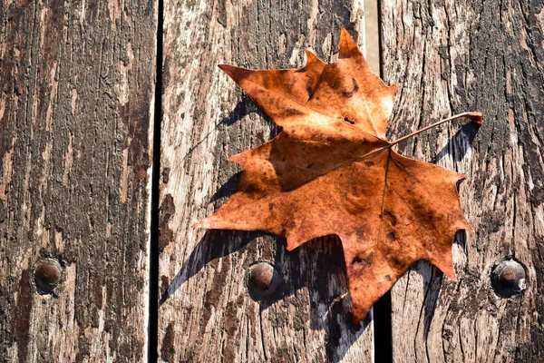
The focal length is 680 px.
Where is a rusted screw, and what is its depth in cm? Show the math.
Pixel: (508, 278)
Opposite edges: (505, 297), (511, 259)
Size in the image = sqrt((511 - 505)**2 + (297 - 259)**2) = 38 px
True size ~ 2.1 cm
Depth = focal length * true size / size in the image = 680 * 2.1 / 38 = 37.6 cm
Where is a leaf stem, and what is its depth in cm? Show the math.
Pixel: (464, 114)
Opposite edges: (387, 146), (480, 112)
Size in the image = sqrt((480 - 387)**2 + (146 - 112)**2) = 99 px
True size ~ 5.5 cm
Depth = focal length * true size / size in the image = 680 * 5.5 / 99 = 37.8 cm
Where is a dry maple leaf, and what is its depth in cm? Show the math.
Pixel: (341, 176)
Opposite edges: (235, 67), (450, 277)
Size in the image = sqrt((450 - 235)**2 + (277 - 67)**2) = 301 px
True size ~ 16.1 cm
Depth = focal length * true size / size in the image = 680 * 16.1 / 301 = 36.4 cm
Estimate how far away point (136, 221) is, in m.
0.38
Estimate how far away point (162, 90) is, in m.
0.39
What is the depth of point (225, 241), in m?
0.38
